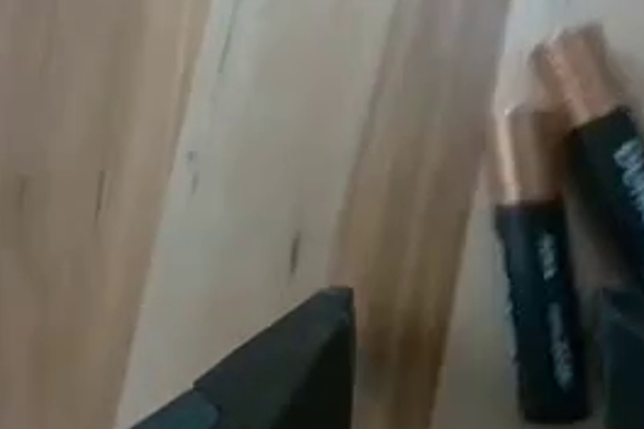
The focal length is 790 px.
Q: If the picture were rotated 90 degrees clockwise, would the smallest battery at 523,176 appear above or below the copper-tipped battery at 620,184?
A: above
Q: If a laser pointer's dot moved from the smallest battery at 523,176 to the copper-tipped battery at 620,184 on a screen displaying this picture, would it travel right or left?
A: right
